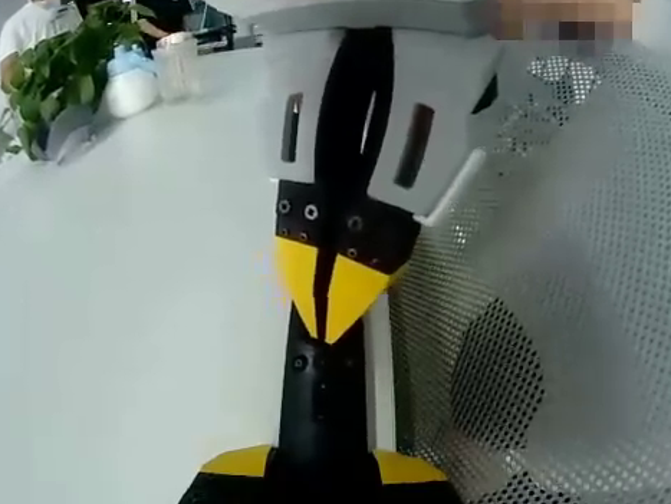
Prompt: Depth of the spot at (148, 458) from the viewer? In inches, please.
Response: 3.9 in

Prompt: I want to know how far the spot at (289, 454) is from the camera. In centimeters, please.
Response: 10.3 cm

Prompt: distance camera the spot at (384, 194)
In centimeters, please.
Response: 9.4 cm

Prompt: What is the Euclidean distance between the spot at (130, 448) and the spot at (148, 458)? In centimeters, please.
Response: 1.3 cm

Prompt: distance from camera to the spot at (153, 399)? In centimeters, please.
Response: 12.0 cm

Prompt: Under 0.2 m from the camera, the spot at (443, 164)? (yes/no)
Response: Yes

